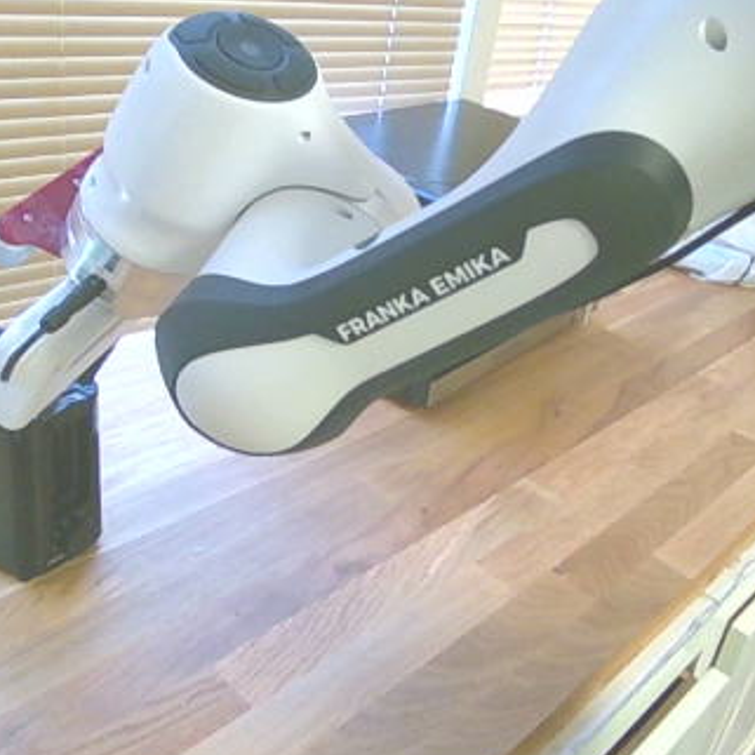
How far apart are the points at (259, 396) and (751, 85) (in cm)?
23.2
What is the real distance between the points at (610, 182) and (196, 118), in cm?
19.9
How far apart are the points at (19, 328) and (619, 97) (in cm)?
33.9
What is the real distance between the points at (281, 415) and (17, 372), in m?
0.180
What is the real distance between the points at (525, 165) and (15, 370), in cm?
30.7
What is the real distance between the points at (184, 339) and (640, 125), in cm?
21.2
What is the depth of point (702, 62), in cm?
33.2
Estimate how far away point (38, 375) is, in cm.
50.7
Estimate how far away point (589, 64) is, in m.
0.353
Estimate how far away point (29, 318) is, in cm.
51.0
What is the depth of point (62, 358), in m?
0.511
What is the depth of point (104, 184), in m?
0.489
